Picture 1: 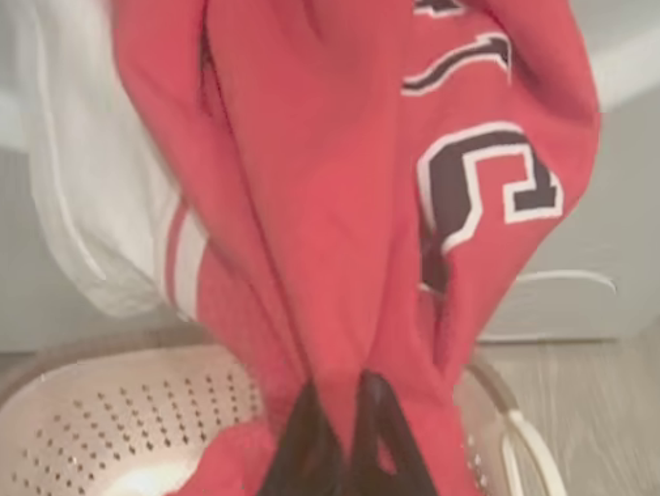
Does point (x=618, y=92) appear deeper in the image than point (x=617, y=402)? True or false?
False.
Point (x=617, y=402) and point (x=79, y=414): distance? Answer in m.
0.426 m.
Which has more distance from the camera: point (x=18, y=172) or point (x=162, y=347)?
Point (x=162, y=347).
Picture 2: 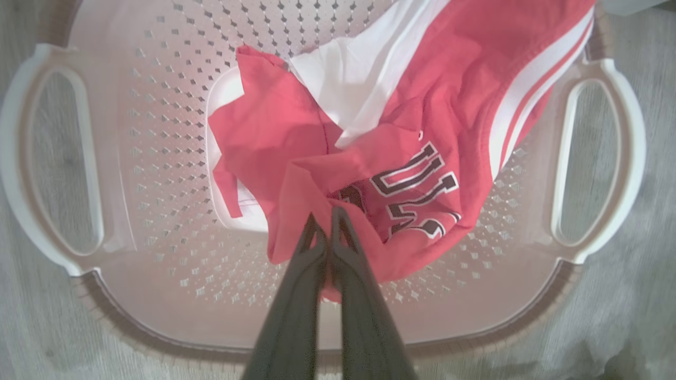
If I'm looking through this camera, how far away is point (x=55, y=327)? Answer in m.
0.298 m.
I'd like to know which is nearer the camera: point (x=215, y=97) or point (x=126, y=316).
Point (x=126, y=316).
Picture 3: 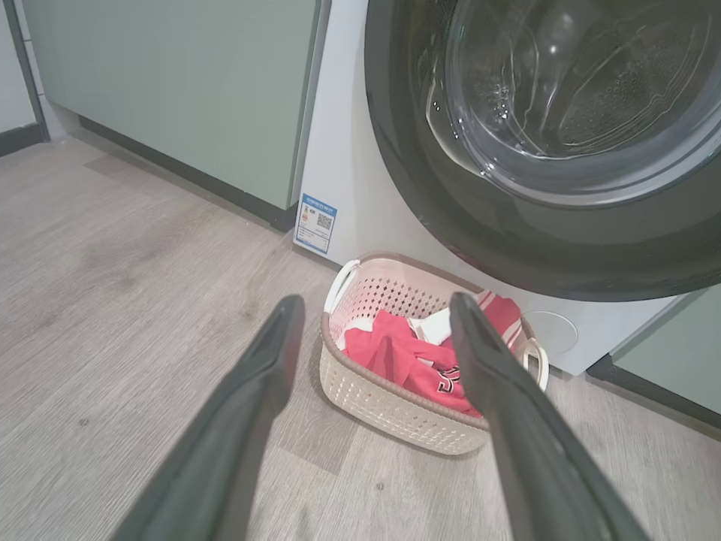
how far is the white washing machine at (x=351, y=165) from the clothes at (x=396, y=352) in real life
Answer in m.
0.315 m.
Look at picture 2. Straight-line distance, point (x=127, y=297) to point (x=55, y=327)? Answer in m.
0.281 m.
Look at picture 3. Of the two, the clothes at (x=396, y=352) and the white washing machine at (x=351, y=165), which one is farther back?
The white washing machine.
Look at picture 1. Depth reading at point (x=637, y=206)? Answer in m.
0.351 m.
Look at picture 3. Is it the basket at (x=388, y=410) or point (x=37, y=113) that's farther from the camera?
Point (x=37, y=113).
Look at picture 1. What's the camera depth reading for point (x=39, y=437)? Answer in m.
0.388 m.
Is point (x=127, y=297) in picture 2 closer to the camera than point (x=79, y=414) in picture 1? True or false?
True.
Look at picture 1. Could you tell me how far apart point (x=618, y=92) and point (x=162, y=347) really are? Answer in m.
0.267 m.
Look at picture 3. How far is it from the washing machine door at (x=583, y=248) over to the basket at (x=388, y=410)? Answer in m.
0.340 m.
